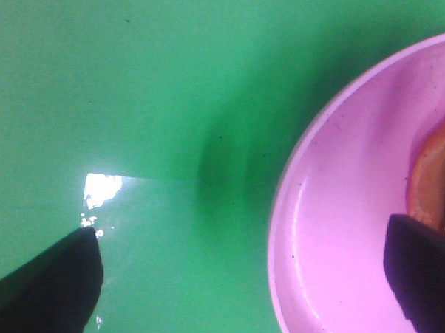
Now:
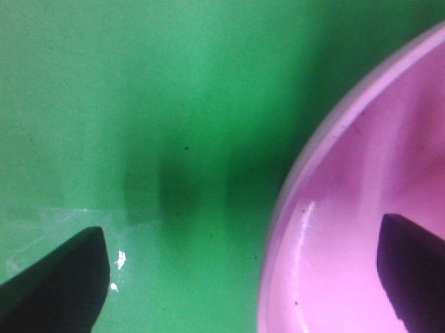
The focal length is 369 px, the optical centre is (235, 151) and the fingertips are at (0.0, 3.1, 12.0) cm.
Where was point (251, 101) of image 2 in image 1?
[268, 104]
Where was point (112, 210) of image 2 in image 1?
[165, 180]
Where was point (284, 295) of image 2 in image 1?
[285, 249]
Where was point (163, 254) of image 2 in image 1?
[197, 216]
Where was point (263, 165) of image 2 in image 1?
[273, 151]
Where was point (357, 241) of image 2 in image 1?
[336, 210]
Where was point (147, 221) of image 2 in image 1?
[188, 190]
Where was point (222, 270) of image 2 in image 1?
[239, 231]
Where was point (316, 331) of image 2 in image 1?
[306, 280]
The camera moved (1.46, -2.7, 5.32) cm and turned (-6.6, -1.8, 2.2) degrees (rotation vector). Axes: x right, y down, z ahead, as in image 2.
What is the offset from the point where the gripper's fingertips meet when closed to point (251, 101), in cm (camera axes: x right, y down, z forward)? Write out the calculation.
In image 1: (268, 104)
Lens distortion: small
Corrected for the turn = (268, 104) rotated by (6.6, 1.8, -2.2) degrees = (278, 58)
Shift in y = 58 - 101 = -43 px
Pixels from centre = 58 - 151 = -93 px
Depth = (focal length × move down - pixels from centre × move ahead) / shift = (369 × (-2.7) - (-93) × 5.32) / (-43) = (-996.3 - (-494.76)) / (-43) = -501.54 / (-43) = 11.7 cm
Right of the camera = (x - centre x) × depth / focal length = (251 - 235) × 11.7 / 369 = 0.5 cm
Down from the camera = (y - centre y) × depth / focal length = (101 - 151) × 11.7 / 369 = -1.6 cm
Offset = (right, down, depth) - fingertips = (0.5, -1.6, 11.7) - (0.0, 3.1, 12.0) = (0.5, -4.7, -0.3) cm
If I closed now, would that point be between the fingertips? no
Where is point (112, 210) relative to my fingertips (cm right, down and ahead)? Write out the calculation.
In image 1: (165, 180)
Lens distortion: small
Corrected for the turn = (165, 180) rotated by (6.6, 1.8, -2.2) degrees = (177, 140)
Shift in y = 140 - 210 = -70 px
Pixels from centre = 140 - 151 = -11 px
Depth = (focal length × move down - pixels from centre × move ahead) / shift = (369 × (-2.7) - (-11) × 5.32) / (-70) = (-996.3 - (-58.52)) / (-70) = -937.78 / (-70) = 13.4 cm
Right of the camera = (x - centre x) × depth / focal length = (112 - 235) × 13.4 / 369 = -4.5 cm
Down from the camera = (y - centre y) × depth / focal length = (210 - 151) × 13.4 / 369 = 2.1 cm
Offset = (right, down, depth) - fingertips = (-4.5, 2.1, 13.4) - (0.0, 3.1, 12.0) = (-4.5, -1.0, 1.4) cm
If I closed now, would that point be between the fingertips? no
